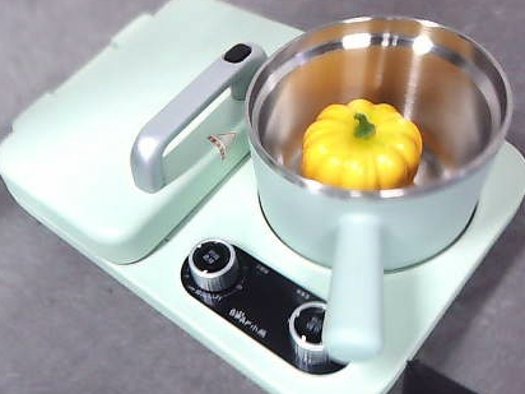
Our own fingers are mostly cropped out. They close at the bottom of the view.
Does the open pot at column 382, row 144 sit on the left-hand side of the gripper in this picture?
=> No.
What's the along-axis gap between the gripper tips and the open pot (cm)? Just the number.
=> 26.8
